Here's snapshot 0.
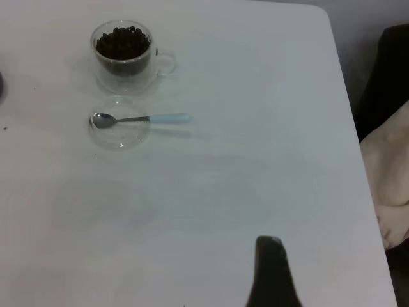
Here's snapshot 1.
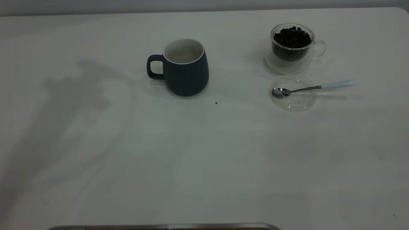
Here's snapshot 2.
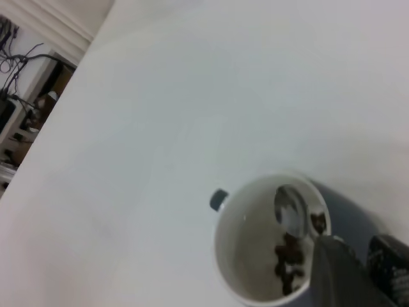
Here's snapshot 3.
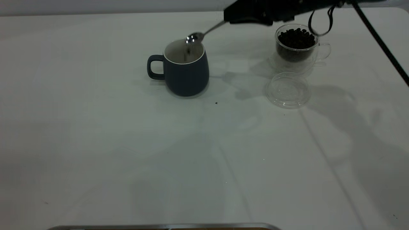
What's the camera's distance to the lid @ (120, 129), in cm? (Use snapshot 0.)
54.5 centimetres.
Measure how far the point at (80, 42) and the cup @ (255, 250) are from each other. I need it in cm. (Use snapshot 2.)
61.7 centimetres.
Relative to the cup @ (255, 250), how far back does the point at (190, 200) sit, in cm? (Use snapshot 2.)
15.8 centimetres.
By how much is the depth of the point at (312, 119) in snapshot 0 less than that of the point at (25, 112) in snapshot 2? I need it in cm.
52.2 centimetres.
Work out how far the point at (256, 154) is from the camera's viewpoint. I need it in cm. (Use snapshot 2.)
35.9 centimetres.
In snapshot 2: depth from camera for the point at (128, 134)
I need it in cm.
51.8 centimetres.
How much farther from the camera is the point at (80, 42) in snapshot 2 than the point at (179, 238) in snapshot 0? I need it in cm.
25.3 centimetres.
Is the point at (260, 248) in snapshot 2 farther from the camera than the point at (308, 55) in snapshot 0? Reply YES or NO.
NO.
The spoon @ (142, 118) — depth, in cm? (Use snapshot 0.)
55.7 centimetres.
